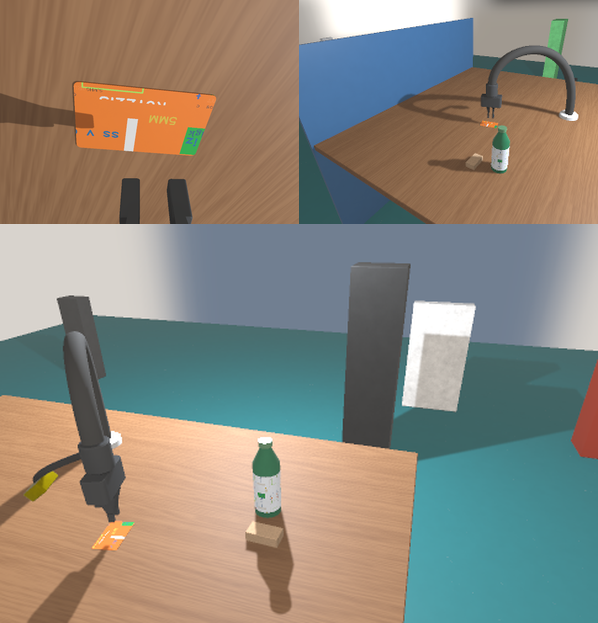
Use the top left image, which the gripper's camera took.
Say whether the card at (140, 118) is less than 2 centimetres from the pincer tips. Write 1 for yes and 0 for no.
0
